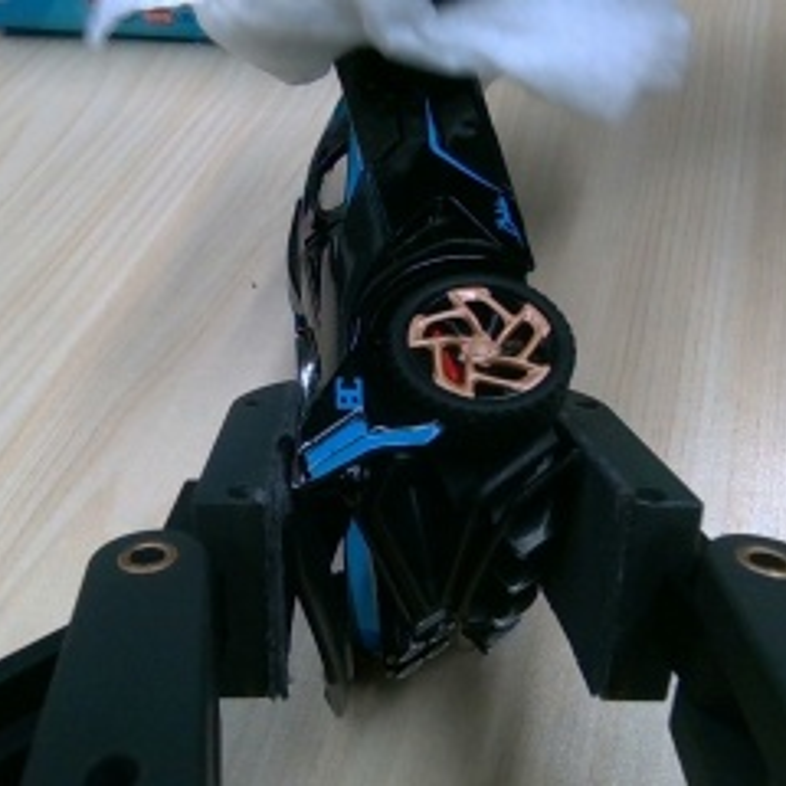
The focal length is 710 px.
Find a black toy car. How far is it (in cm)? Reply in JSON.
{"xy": [433, 345], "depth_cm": 7.8}
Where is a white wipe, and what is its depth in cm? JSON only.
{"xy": [594, 54], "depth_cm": 11.1}
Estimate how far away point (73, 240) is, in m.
0.212
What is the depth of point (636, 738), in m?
0.114
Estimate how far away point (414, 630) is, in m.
0.084
